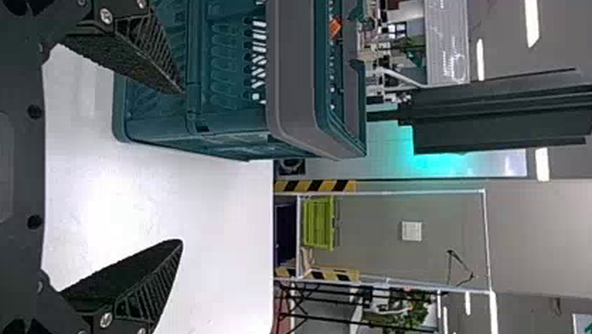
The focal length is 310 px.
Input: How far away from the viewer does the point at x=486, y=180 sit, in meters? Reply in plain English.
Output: The z-distance from the camera to the point at x=486, y=180 is 1.931 meters.
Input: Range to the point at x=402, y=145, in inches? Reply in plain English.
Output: The point at x=402, y=145 sits 85.5 inches from the camera.
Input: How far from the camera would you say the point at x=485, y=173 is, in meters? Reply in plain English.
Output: From the lens, the point at x=485, y=173 is about 2.003 meters away.
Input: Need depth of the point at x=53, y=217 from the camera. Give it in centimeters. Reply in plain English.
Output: The depth of the point at x=53, y=217 is 29.0 centimeters.
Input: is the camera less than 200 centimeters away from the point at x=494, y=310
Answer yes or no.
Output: no
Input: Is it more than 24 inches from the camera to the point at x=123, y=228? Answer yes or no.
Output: no
